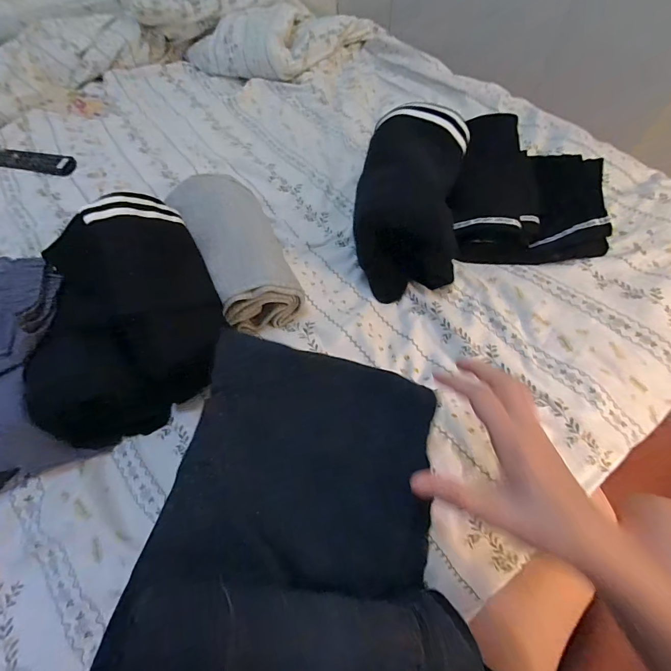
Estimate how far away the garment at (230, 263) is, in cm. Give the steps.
Edge pixels: (198, 174), (277, 328)
Actual size ≈ 24.7 cm
Apparent size = √((277 − 198)² + (328 − 174)²) = 173 px
Focal length ≈ 360 px
Depth = focal length × actual size / apparent size = 360 × 24.7 / 173 = 51.4 cm
